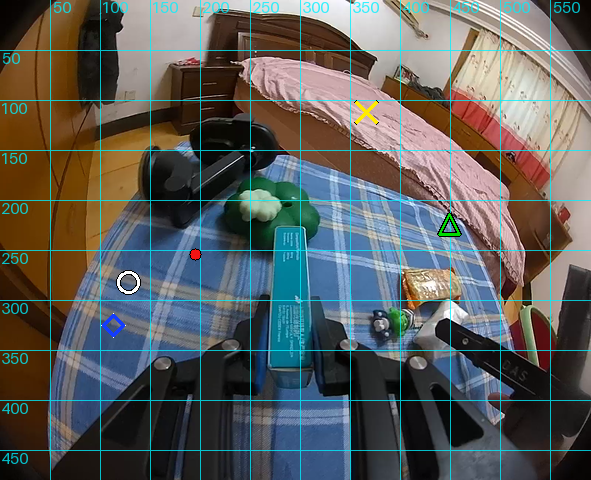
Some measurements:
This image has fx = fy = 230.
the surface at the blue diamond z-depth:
5.0 inches.
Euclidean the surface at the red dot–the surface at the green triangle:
16.7 inches.
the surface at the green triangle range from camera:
14.1 inches.
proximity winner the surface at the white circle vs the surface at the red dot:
The surface at the white circle.
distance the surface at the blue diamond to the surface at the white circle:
1.6 inches.
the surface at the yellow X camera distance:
43.2 inches.
